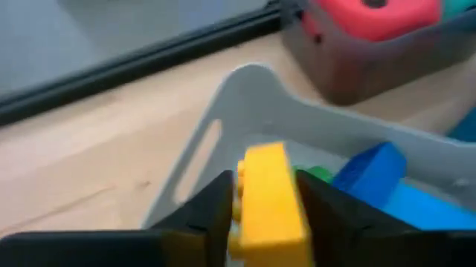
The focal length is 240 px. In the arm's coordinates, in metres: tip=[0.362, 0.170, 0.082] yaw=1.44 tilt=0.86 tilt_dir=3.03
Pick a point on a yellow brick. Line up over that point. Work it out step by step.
Yellow brick: at (269, 200)
Where the gripper would land: (262, 177)
Offset right in the image ~ 0.001 m
Offset up in the image ~ -0.016 m
Image right, in the arm's axes = (cos(yaw), sin(yaw)) = (cos(1.44), sin(1.44)) = (0.130, 0.991)
Image up, in the arm's axes = (-sin(yaw), cos(yaw)) = (-0.991, 0.130)
Move = offset right * image right + offset up * image up = 0.001 * (0.130, 0.991) + (-0.016) * (-0.991, 0.130) = (0.016, -0.001) m
Target = tip + move = (0.362, 0.170) + (0.016, -0.001) = (0.378, 0.169) m
Length of the move = sqrt(0.016**2 + (-0.001)**2) = 0.016 m
Lined up before moving (within 0.02 m)? 0.016 < 0.02, so yes
